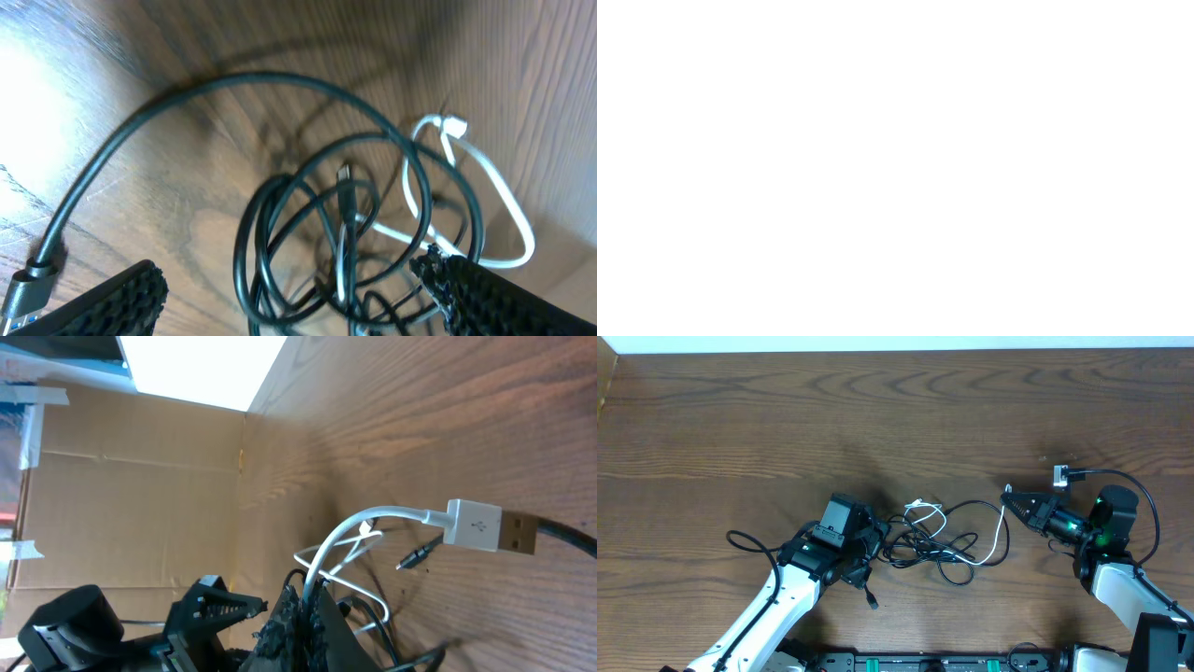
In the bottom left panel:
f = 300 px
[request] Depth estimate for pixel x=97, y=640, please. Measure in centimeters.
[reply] Roughly 28.9 cm
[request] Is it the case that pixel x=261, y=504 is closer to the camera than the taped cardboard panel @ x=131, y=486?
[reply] Yes
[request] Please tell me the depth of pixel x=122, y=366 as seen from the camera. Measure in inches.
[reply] Roughly 34.7 in
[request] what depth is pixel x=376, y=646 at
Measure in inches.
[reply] Roughly 10.5 in
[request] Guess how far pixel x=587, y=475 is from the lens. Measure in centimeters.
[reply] Roughly 13.6 cm
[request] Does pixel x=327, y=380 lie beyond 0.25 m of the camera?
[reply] Yes
